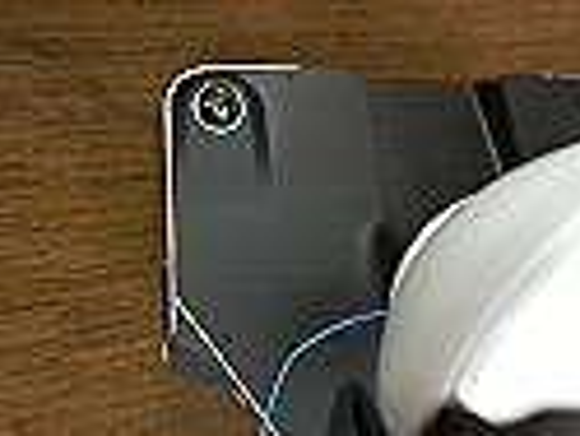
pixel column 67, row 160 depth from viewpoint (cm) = 65.8
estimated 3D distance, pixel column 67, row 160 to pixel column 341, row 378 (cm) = 52.5
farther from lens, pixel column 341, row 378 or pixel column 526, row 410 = pixel column 341, row 378
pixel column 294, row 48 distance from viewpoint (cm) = 65.3
